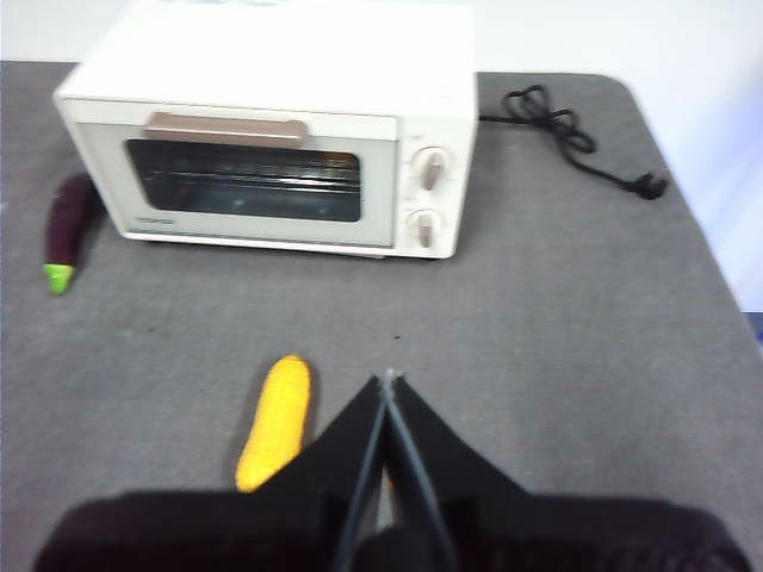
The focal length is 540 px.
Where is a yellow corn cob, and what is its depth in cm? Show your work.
Pixel: (274, 441)
Opposite edges: (254, 418), (302, 434)
Span in pixels = √((302 − 254)² + (434 − 418)²) = 51 px
Actual span ≈ 4.3 cm
Depth = focal length × actual span ÷ span in pixels = 540 × 4.3 ÷ 51 = 45.5 cm
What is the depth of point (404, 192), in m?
0.516
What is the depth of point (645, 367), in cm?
53.9
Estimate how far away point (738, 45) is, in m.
0.845
